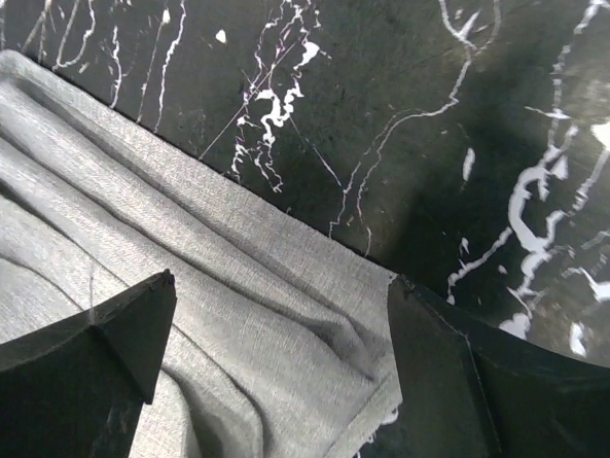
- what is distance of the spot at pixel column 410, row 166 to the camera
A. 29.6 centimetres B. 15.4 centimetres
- B
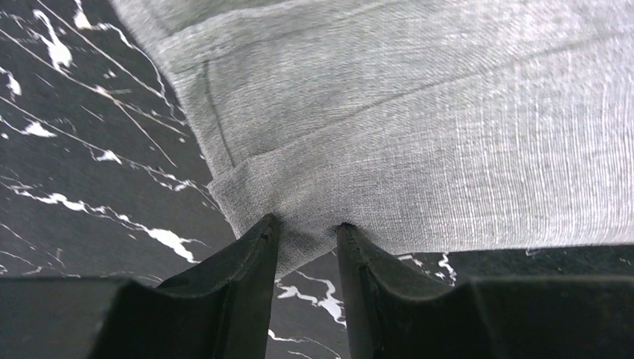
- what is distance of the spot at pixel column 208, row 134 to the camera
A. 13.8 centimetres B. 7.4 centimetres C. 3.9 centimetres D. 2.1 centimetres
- A
